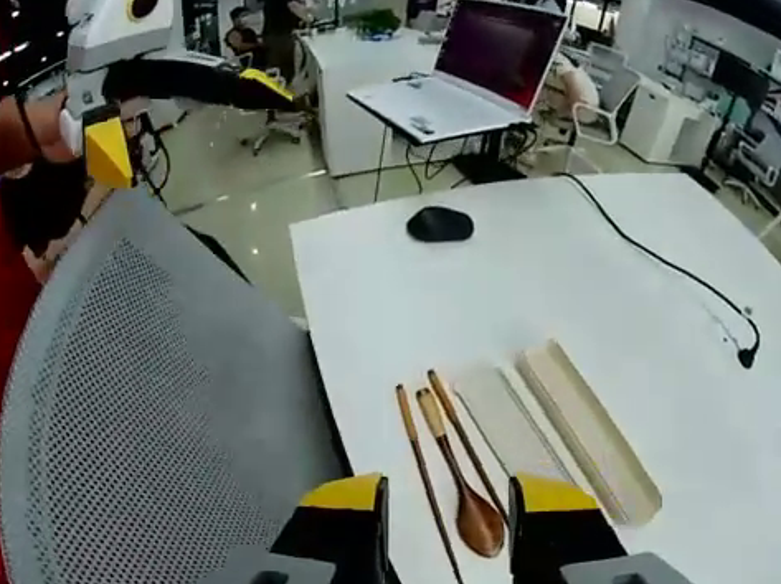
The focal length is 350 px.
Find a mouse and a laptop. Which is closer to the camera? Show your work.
Mouse: at (436, 225), depth ≈ 50.3 cm
Laptop: at (481, 86), depth ≈ 63.8 cm
Depths: 50.3 < 63.8
Answer: mouse
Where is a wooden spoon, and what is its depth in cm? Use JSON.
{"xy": [481, 527], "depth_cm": 27.4}
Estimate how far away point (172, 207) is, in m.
1.782
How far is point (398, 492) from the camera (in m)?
0.295
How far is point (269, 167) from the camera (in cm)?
209.2
